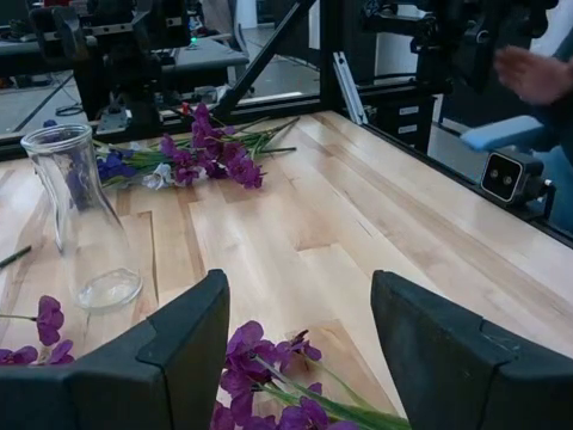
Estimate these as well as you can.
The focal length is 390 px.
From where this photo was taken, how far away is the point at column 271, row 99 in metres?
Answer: about 0.79 meters
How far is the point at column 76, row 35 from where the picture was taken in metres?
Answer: about 0.44 meters
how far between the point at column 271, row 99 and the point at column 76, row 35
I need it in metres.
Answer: about 0.41 meters
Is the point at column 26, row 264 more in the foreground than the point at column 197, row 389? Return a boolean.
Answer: false
